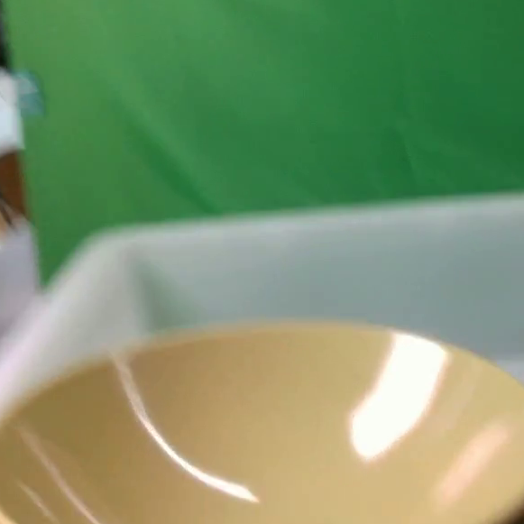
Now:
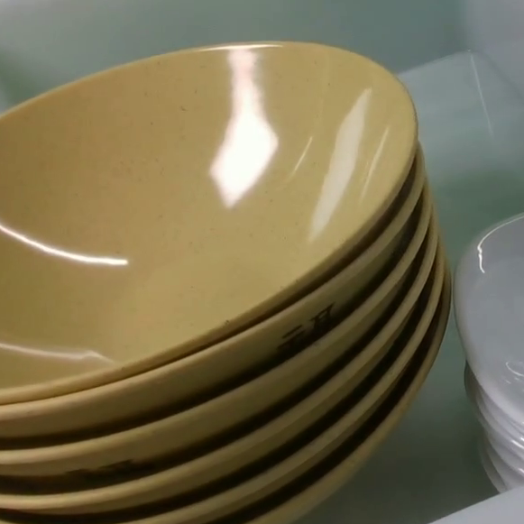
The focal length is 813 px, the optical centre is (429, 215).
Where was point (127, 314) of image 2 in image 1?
out of view
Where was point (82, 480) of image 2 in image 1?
out of view
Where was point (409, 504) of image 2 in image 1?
out of view
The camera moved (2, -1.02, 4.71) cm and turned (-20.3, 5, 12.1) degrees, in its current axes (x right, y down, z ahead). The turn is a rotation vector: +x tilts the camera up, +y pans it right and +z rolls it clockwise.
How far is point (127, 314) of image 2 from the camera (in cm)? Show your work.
In image 1: out of view, so can't triangulate
Estimated depth ≈ 37.7 cm
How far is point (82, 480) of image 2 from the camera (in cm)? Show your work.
In image 1: out of view, so can't triangulate
Estimated depth ≈ 24.9 cm
